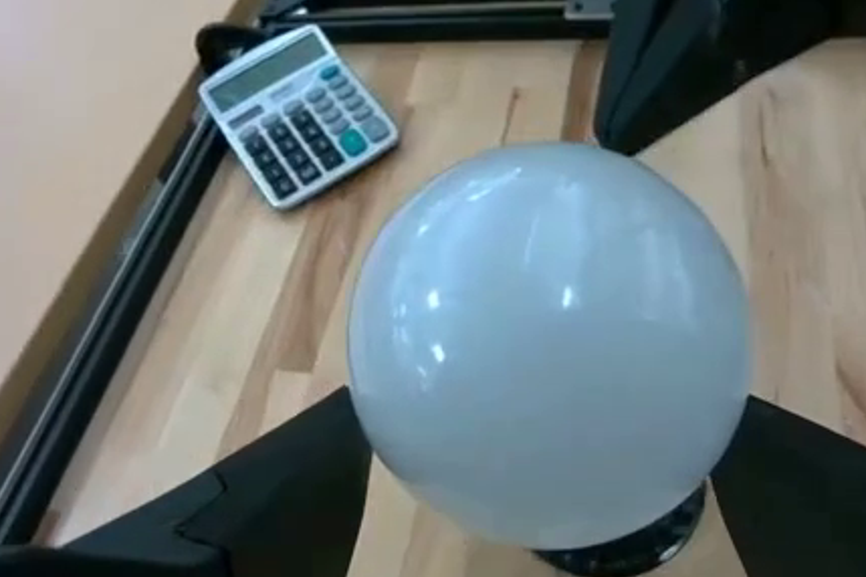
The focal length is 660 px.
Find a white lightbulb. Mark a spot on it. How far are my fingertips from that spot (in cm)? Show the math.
Where the fingertips would meet: at (541, 414), depth: about 11.0 cm
White lightbulb: at (548, 317), depth: about 8.1 cm
Ahead = object depth - fingertip depth = 8.1 - 11.0 = -2.9 cm
Right of the fingertips: about -0.2 cm
Down from the fingertips: about -1.7 cm
Straight-line distance = sqrt(ahead^2 + right^2 + down^2) = sqrt((-2.9)^2 + (-0.2)^2 + (-1.7)^2) = 3.4 cm
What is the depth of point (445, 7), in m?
0.61
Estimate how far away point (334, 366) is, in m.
0.44
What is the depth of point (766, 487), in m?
0.09
